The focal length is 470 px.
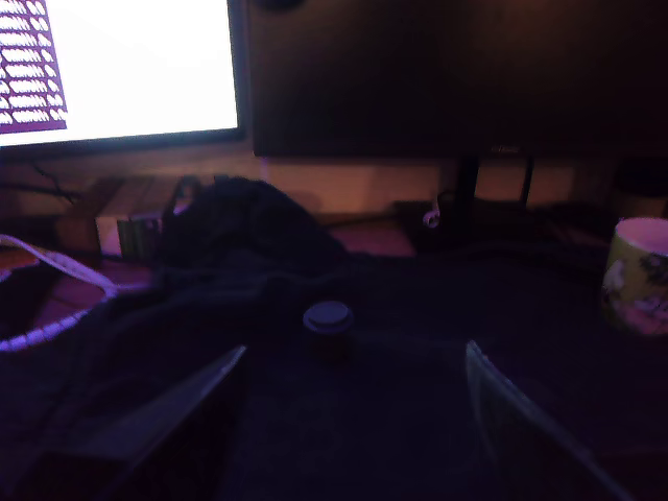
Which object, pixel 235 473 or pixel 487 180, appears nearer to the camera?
pixel 235 473

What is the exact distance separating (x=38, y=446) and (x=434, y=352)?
25.9 cm

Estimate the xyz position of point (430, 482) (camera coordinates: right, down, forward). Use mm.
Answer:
(51, 125, 259)

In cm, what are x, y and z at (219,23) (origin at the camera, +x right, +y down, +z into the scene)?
(-11.0, -21.8, 44.6)

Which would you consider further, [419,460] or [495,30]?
[495,30]

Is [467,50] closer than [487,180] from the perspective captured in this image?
Yes

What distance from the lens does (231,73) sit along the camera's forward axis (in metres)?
0.468

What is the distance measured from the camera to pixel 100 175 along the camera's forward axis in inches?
22.40

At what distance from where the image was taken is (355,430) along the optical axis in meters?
0.291

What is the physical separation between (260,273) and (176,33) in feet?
0.771

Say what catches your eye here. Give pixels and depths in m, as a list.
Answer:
- coffee cup (637, 276): 0.374 m
- table (397, 419): 0.300 m

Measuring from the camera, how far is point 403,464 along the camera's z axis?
0.882 ft

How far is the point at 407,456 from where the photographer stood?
0.274m

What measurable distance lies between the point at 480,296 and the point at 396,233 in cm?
17.8

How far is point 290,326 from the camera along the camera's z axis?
14.90 inches

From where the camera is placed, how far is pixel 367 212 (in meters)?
0.651

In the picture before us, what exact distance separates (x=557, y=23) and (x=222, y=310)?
0.413 meters

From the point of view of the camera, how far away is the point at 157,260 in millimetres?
434
